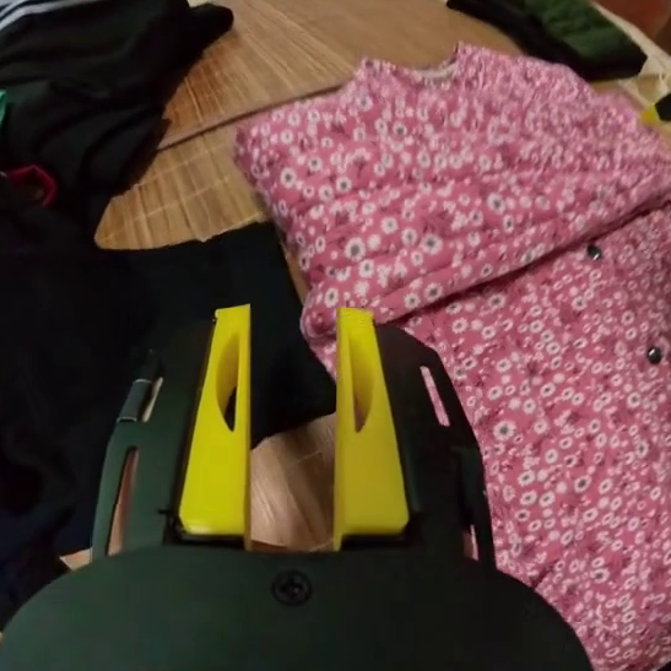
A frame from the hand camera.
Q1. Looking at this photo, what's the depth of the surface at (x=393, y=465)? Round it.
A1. Somewhere near 0.08 m.

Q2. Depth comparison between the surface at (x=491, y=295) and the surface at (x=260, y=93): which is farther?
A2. The surface at (x=260, y=93) is deeper.

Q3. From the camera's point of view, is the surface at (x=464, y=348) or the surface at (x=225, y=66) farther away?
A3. That would be the surface at (x=225, y=66).

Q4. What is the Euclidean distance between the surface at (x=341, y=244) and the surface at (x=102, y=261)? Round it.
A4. It's about 0.22 m.

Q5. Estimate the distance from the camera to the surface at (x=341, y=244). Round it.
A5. The depth is 0.23 m.

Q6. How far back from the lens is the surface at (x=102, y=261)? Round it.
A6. The camera is 0.26 m from the surface at (x=102, y=261).

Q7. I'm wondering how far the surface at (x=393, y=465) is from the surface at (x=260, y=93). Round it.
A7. About 0.51 m apart.

